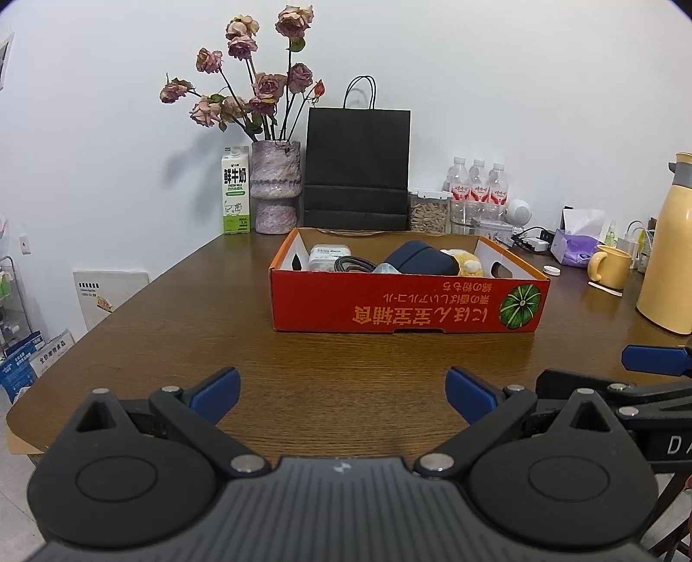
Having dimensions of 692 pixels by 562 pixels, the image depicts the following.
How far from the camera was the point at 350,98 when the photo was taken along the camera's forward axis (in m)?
0.770

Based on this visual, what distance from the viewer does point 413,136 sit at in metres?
0.807

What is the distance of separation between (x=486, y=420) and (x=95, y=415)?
0.367 ft

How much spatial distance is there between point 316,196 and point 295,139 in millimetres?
200

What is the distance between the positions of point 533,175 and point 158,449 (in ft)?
3.474

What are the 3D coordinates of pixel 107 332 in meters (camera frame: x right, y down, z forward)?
(-0.297, 0.054, 0.323)

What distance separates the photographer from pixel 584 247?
0.649 meters

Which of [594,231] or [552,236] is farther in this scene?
[552,236]

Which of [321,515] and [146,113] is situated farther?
[146,113]

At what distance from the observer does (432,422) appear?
229mm

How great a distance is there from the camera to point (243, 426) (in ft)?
0.718

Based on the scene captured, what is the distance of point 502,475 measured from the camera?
2.00 inches

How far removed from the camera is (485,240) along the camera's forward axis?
0.510 m

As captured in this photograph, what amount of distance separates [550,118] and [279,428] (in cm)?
107.6

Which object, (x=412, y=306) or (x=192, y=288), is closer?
(x=412, y=306)

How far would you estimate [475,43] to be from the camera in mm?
682

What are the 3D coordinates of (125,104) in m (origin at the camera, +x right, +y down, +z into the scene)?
(-0.733, -0.617, 0.758)
